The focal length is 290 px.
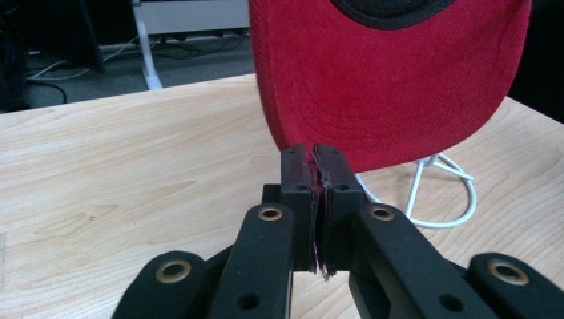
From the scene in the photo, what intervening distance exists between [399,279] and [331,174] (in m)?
0.036

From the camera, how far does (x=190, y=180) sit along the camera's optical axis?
0.963ft

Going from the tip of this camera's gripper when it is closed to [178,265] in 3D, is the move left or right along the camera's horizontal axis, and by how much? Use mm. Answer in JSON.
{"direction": "left", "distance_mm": 30}

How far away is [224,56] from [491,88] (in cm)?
193.3

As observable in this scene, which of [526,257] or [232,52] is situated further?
[232,52]

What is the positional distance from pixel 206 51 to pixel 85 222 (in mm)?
1900

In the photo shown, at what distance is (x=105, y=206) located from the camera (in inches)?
10.19

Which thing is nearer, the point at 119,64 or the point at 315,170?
the point at 315,170

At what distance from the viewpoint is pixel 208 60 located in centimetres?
184.3

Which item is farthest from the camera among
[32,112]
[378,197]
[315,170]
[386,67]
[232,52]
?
[232,52]

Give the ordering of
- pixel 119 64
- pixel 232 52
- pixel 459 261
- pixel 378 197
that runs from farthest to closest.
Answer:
pixel 232 52
pixel 119 64
pixel 378 197
pixel 459 261

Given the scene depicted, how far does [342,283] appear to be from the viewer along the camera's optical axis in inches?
9.03

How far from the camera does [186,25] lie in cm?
152.6

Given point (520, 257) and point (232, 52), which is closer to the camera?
point (520, 257)

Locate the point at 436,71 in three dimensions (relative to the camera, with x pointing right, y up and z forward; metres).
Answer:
(0.085, 0.049, 0.158)

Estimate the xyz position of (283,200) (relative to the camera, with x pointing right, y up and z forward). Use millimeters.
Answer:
(1, -11, 79)

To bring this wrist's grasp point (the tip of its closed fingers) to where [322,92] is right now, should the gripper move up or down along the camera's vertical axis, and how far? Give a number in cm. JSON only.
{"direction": "up", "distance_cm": 3.6}

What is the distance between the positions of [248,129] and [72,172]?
19.1cm

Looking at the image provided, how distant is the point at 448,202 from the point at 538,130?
0.883 ft

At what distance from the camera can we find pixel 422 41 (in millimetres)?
152

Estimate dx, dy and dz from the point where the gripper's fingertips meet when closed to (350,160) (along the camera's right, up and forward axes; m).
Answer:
(0.024, 0.007, 0.031)

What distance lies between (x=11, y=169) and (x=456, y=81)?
0.383 metres

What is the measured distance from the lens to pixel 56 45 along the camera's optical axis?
1407 millimetres

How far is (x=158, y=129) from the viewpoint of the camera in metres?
0.348

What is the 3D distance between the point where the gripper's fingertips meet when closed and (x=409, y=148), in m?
0.078

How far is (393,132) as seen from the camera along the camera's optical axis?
0.156m

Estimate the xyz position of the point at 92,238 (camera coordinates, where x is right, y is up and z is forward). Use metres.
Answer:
(-0.155, -0.064, 0.235)
